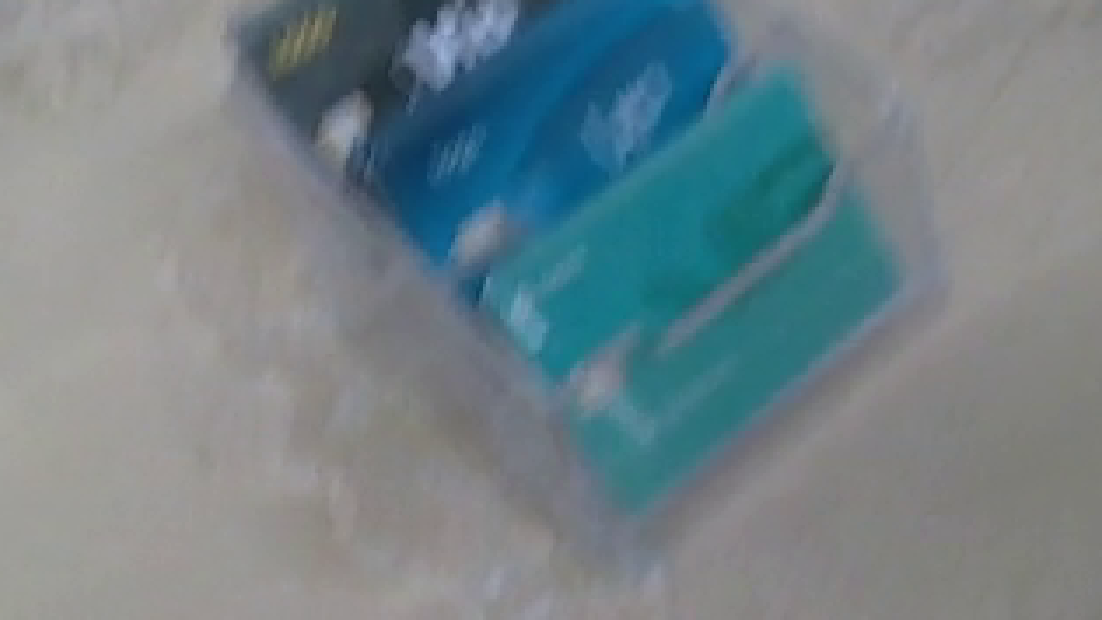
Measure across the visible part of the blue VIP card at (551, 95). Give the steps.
Actual size ≈ 3.4 cm
Endpoints: (512, 45), (616, 177)
Apparent size = √((616 - 512)² + (177 - 45)²) = 168 px
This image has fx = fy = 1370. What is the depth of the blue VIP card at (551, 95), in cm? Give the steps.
Distance = focal length · actual size / apparent size = 1370 · 3.4 / 168 = 27.7 cm
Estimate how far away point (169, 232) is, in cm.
35.0
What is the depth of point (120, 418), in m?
0.32
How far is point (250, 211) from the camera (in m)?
0.35
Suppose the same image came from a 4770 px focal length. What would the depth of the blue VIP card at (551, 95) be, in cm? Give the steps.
Distance = focal length · actual size / apparent size = 4770 · 3.4 / 168 = 96.5 cm
